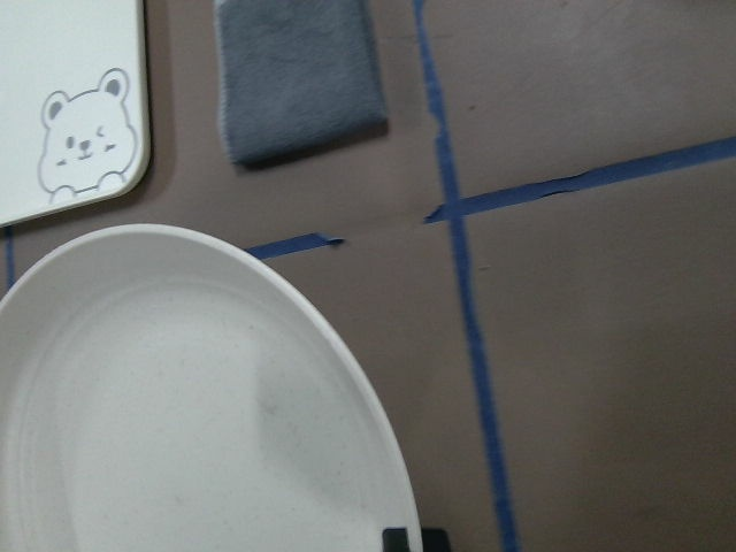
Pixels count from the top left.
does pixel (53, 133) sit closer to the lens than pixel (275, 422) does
nope
